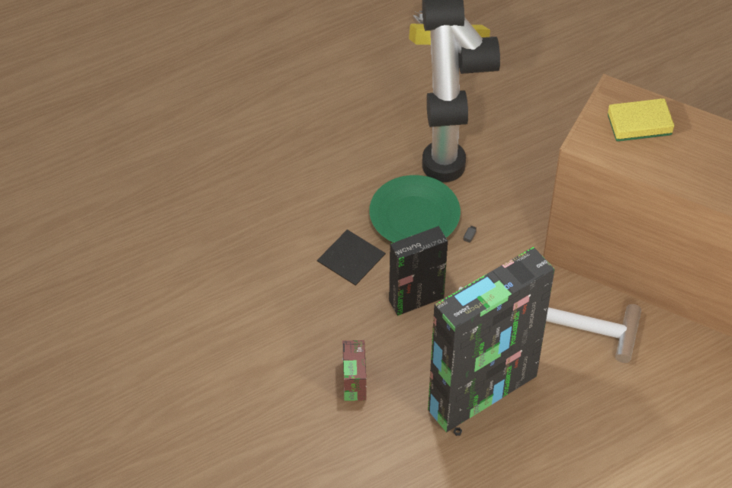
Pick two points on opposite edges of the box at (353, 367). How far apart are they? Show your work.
Actual span ≈ 10.4 cm
Endpoints: (353, 340), (355, 400)
Span in the image = √((355 − 353)² + (400 − 340)²) = 60 px
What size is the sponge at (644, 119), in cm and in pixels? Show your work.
Actual span ≈ 10.2 cm
Endpoints: (611, 123), (670, 116)
Span in the image = √((670 − 611)² + (123 − 116)²) = 59 px
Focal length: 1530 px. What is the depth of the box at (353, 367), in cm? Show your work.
Distance from the camera = focal length × actual span / span in the image = 1530 × 10.4 / 60 = 265.2 cm
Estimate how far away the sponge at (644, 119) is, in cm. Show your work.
Distance from the camera = focal length × actual span / span in the image = 1530 × 10.2 / 59 = 264.5 cm
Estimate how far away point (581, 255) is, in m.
2.76
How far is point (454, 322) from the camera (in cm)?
235.2
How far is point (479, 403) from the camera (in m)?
2.61
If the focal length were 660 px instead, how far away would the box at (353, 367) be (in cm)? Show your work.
Distance from the camera = focal length × actual span / span in the image = 660 × 10.4 / 60 = 114.4 cm
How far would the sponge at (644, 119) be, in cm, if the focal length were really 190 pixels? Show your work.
Distance from the camera = focal length × actual span / span in the image = 190 × 10.2 / 59 = 32.8 cm
